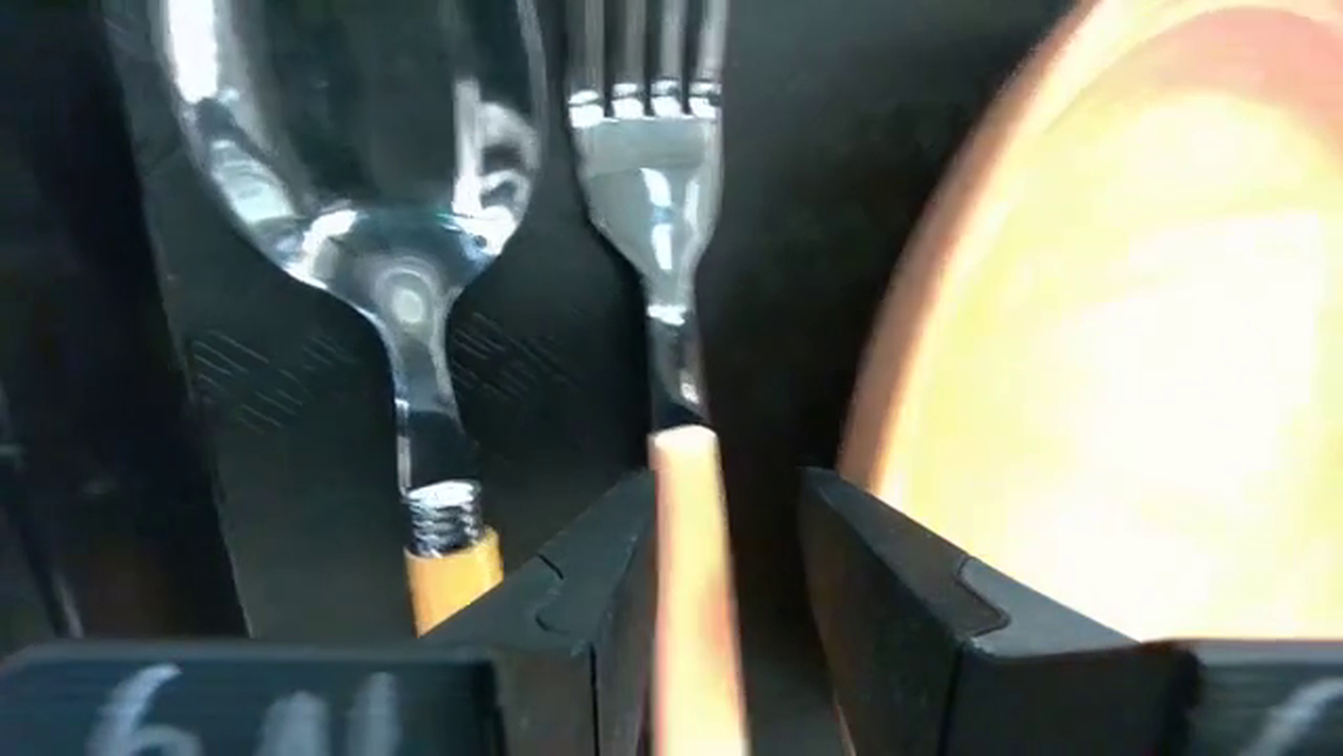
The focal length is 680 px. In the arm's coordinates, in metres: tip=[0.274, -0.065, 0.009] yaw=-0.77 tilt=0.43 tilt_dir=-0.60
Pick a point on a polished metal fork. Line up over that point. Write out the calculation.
Polished metal fork: at (655, 232)
Spot straight below the gripper: (717, 484)
Gap right in the image ≈ -0.009 m
Gap up in the image ≈ 0.042 m
Image right, in the arm's axes = (cos(yaw), sin(yaw)) = (cos(-0.77), sin(-0.77)) = (0.718, -0.696)
Image up, in the arm's axes = (-sin(yaw), cos(yaw)) = (0.696, 0.718)
Move = gap right · image right + gap up · image up = -0.009 · (0.718, -0.696) + 0.042 · (0.696, 0.718) = (0.023, 0.036) m
New position = tip + move = (0.274, -0.065) + (0.023, 0.036) = (0.297, -0.029) m
Distance to move = √(0.023² + 0.036²) = 0.043 m
Lined up before moving (within 0.02 m)? 0.043 ≥ 0.02, so no
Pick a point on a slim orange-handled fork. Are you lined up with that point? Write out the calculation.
Slim orange-handled fork: at (670, 316)
Spot straight below the gripper: (717, 484)
Gap right in the image ≈ -0.007 m
Gap up in the image ≈ 0.028 m
Image right, in the arm's axes = (cos(yaw), sin(yaw)) = (cos(-0.77), sin(-0.77)) = (0.718, -0.696)
Image up, in the arm's axes = (-sin(yaw), cos(yaw)) = (0.696, 0.718)
Move = gap right · image right + gap up · image up = -0.007 · (0.718, -0.696) + 0.028 · (0.696, 0.718) = (0.014, 0.025) m
New position = tip + move = (0.274, -0.065) + (0.014, 0.025) = (0.288, -0.040) m
Distance to move = √(0.014² + 0.025²) = 0.029 m
Lined up (within 0.02 m)? 0.029 ≥ 0.02, so no
